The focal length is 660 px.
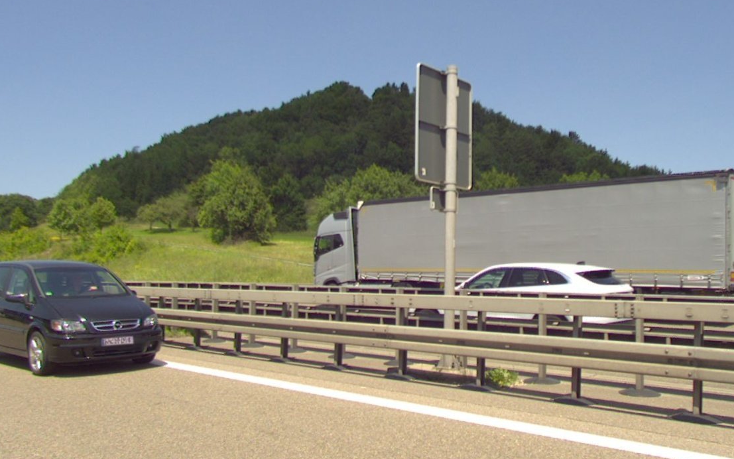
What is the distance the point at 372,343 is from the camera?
895 centimetres

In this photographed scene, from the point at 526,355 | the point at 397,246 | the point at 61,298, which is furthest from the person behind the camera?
the point at 397,246

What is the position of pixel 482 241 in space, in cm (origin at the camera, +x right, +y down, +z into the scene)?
(383, 37, 2172)

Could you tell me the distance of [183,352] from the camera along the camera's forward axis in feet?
40.4

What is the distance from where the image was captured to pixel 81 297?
10.7m

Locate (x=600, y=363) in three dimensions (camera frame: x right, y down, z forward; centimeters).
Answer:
(242, 135, 666)

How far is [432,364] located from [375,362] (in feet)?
3.26

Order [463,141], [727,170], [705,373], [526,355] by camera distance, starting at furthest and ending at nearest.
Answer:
[727,170] → [463,141] → [526,355] → [705,373]

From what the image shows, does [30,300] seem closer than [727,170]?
Yes

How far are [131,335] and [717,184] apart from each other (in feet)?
47.3

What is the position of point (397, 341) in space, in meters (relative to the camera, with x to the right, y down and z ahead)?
(0.41, 1.44, 8.69)

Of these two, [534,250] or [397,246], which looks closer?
[534,250]

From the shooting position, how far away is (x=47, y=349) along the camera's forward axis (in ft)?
31.5

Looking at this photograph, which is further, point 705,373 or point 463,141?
point 463,141

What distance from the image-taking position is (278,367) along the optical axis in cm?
1030

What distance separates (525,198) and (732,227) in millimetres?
6124

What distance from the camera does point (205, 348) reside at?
41.6 feet

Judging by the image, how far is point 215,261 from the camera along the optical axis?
5653 centimetres

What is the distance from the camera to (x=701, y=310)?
6.21 meters

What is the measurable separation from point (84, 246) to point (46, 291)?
7040 cm

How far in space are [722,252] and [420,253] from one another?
33.3 feet

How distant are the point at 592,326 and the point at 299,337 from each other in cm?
428

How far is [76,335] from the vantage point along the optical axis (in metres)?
9.72
